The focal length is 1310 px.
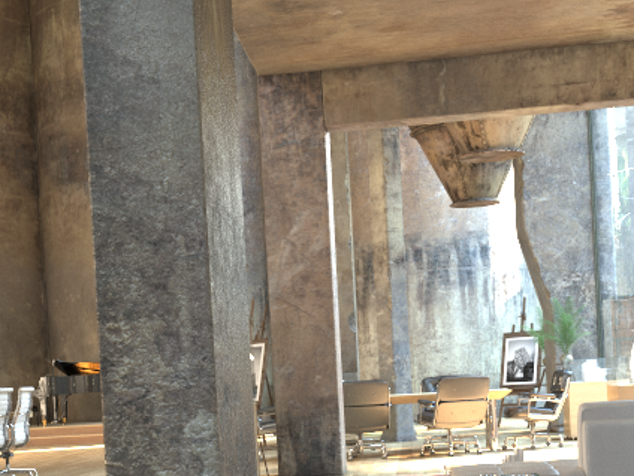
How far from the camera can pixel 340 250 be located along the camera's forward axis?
19668 mm

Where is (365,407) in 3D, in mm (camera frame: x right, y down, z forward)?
(542, 1880, 14596)

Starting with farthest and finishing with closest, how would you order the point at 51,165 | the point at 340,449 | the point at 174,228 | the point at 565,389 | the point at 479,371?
1. the point at 51,165
2. the point at 479,371
3. the point at 565,389
4. the point at 340,449
5. the point at 174,228

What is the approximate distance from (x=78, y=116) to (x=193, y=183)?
892 inches

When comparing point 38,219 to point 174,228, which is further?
point 38,219

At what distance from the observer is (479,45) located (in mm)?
12396

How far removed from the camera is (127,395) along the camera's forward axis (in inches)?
194

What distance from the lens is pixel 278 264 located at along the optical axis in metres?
12.7

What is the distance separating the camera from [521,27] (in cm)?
1189

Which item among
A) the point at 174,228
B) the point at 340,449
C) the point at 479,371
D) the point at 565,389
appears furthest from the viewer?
the point at 479,371

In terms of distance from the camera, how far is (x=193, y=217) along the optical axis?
499 centimetres

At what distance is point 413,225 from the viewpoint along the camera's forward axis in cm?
2611

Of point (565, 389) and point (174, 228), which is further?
point (565, 389)

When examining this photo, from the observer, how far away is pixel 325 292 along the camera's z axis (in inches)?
498

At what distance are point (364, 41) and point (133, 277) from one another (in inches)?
285

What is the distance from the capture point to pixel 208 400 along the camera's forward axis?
4.91 meters

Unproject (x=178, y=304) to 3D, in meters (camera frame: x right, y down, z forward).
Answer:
(-0.52, 0.25, 4.95)

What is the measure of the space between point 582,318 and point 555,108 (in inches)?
244

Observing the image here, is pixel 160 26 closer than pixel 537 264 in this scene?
Yes

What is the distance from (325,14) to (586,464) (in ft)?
16.7

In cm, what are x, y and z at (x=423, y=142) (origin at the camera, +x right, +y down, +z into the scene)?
(170, -150, 2202)

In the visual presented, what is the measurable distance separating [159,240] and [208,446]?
0.80 m

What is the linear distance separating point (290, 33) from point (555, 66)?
270 cm
